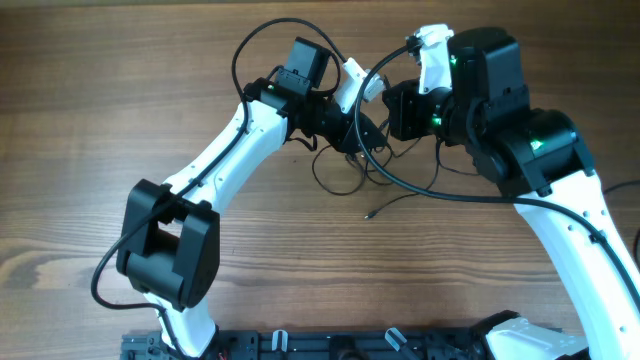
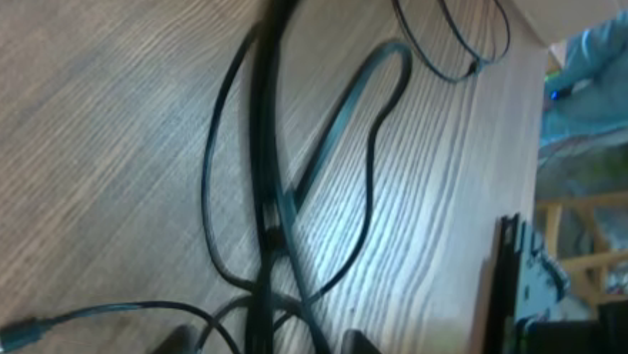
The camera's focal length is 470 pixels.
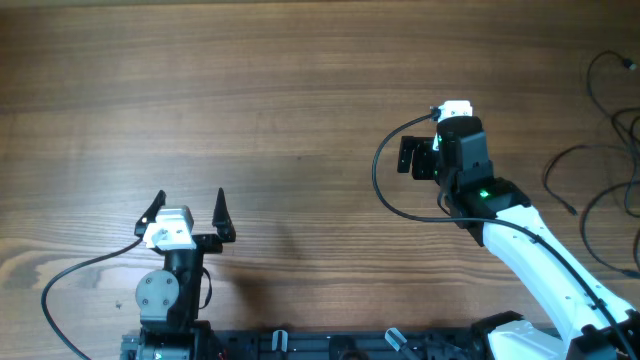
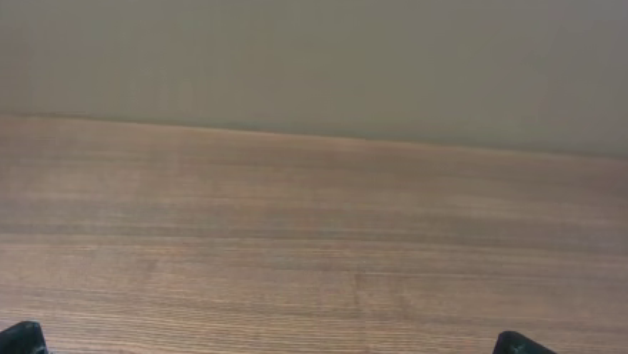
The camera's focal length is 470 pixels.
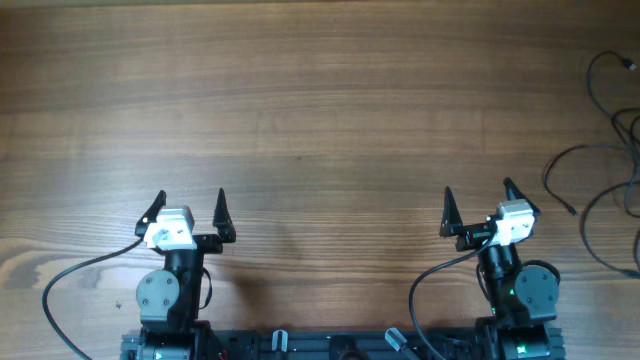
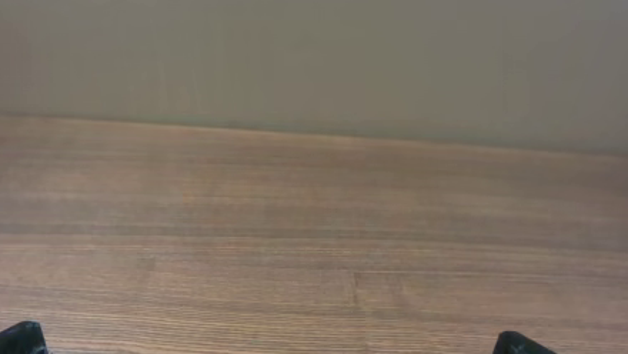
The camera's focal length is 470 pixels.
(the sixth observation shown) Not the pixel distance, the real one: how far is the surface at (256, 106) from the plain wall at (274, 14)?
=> approximately 11.9 centimeters
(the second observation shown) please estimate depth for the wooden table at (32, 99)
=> approximately 23.0 centimeters
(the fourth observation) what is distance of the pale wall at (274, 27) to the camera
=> approximately 57.0 centimeters
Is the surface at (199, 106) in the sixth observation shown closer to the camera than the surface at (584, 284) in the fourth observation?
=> no
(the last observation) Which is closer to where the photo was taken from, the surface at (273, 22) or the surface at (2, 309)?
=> the surface at (2, 309)
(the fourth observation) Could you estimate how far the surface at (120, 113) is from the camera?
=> approximately 60.4 centimeters
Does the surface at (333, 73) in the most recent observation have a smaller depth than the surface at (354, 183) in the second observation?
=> no
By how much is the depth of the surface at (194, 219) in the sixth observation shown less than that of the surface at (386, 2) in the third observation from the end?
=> 14.2 centimeters
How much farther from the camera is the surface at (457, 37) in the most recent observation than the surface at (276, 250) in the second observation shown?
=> 28.9 centimeters
